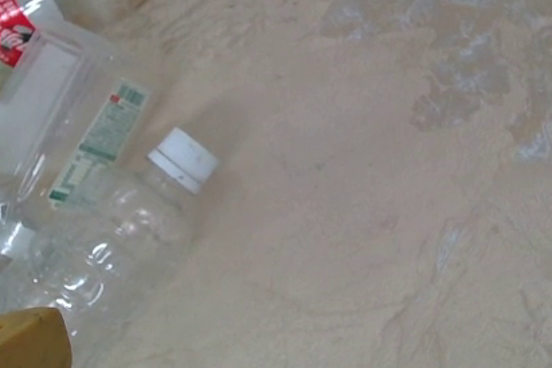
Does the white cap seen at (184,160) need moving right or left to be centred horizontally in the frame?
right
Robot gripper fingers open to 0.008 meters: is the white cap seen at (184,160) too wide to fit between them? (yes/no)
yes
